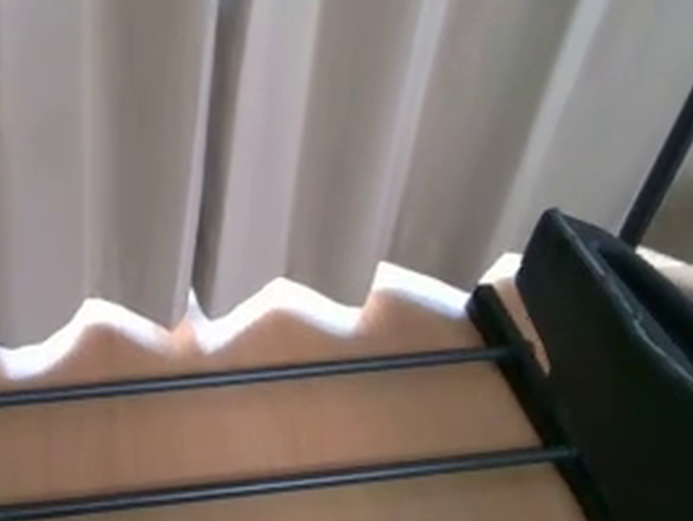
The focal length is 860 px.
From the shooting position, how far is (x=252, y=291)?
1.200 m

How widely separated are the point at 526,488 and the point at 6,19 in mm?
799

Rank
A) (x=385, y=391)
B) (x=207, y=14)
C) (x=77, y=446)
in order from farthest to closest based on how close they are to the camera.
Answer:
(x=385, y=391) → (x=77, y=446) → (x=207, y=14)

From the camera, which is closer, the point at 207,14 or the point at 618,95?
the point at 207,14

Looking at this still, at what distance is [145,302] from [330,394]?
0.897 ft

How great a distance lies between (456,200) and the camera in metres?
1.220

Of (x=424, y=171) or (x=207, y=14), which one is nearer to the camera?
(x=207, y=14)

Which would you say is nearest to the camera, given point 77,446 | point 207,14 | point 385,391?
point 207,14

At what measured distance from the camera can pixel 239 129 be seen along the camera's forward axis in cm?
95.8

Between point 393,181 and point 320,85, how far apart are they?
0.168 m

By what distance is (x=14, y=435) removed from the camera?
3.244ft

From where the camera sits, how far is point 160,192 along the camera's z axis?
3.295 feet

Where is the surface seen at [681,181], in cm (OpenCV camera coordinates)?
(45.7, -10.9, 134.3)

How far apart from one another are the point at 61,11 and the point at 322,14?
291 millimetres

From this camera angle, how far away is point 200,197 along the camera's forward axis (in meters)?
1.028

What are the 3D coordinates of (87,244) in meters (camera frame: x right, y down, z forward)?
(-0.334, -0.021, 1.074)

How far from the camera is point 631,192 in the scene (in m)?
1.284

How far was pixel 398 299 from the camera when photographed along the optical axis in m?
1.313

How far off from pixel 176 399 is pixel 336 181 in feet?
1.129

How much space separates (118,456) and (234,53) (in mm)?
490

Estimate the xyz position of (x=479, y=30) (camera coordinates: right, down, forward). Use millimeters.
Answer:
(147, -267, 1064)

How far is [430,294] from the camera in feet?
4.331
